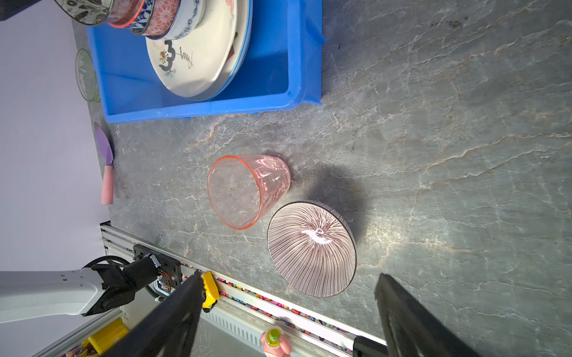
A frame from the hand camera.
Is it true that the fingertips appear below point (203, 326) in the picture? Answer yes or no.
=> No.
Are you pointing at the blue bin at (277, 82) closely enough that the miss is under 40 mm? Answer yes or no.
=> No.
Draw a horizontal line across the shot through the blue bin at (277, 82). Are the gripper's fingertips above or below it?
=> Below.
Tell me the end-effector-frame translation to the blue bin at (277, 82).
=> 13 mm to the left; 66 mm up; 239 mm forward.
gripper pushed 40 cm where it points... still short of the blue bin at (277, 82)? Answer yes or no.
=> No.
